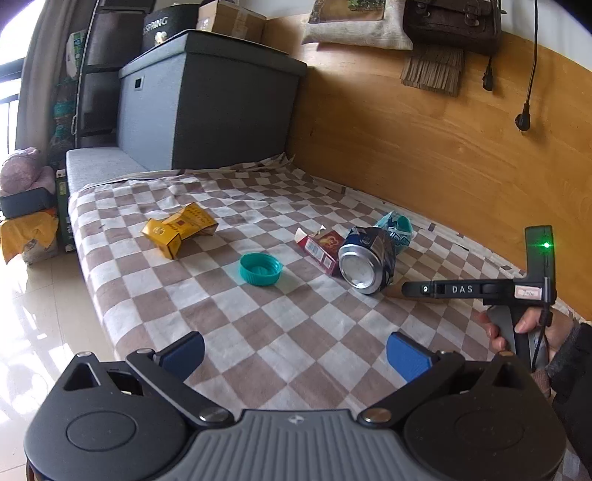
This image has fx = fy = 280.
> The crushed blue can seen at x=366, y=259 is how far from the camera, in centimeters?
31.0 cm
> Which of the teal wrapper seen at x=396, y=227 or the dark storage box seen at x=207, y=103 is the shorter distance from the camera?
the teal wrapper
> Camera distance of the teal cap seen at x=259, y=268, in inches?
12.9 in
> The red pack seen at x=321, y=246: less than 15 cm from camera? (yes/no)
no
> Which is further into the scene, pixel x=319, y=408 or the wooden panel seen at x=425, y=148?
the wooden panel seen at x=425, y=148
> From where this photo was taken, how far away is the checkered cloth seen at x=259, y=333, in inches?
9.6 in
